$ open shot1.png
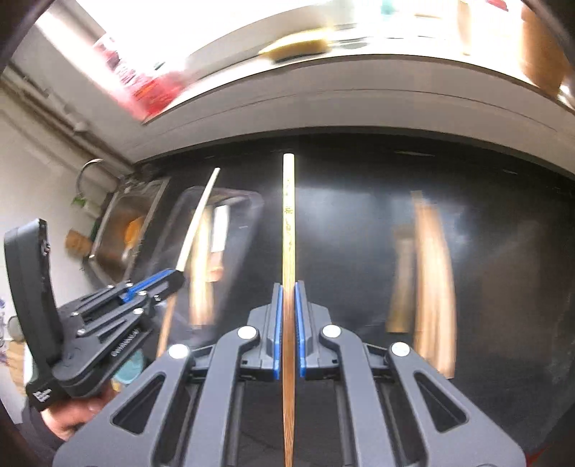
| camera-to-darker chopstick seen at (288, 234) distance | 13.2 cm |
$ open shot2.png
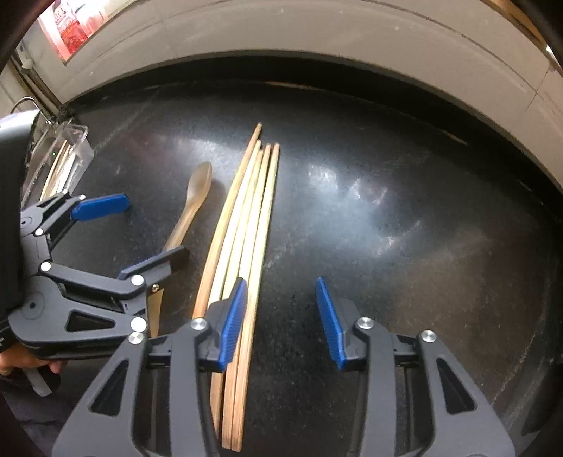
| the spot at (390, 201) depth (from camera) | 15.4 cm |
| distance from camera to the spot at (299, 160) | 17.3 cm |
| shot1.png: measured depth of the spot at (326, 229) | 32.2 cm |
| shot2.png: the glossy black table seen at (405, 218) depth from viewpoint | 14.8 cm |
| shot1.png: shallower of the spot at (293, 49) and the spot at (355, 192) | the spot at (293, 49) |
